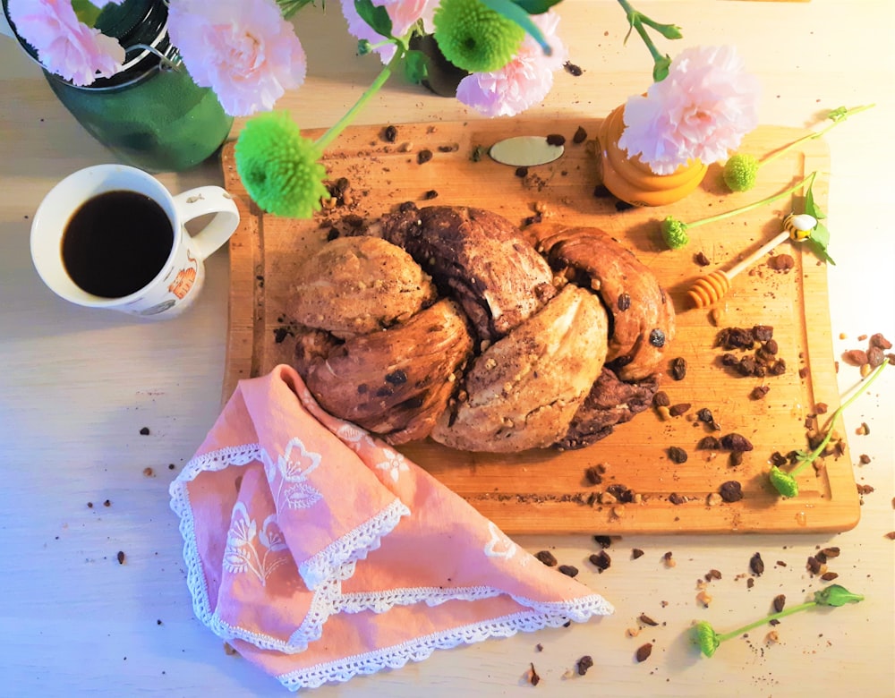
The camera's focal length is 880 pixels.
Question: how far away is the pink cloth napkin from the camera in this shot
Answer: about 550 millimeters

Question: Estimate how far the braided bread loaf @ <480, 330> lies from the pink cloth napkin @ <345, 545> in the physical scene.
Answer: about 159 millimeters

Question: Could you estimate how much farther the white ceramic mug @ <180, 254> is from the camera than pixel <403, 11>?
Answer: about 129 millimeters

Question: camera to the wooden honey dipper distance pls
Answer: about 604 millimeters

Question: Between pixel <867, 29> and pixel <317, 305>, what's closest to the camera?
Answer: pixel <317, 305>

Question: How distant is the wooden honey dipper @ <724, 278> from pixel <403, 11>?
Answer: about 305 millimeters

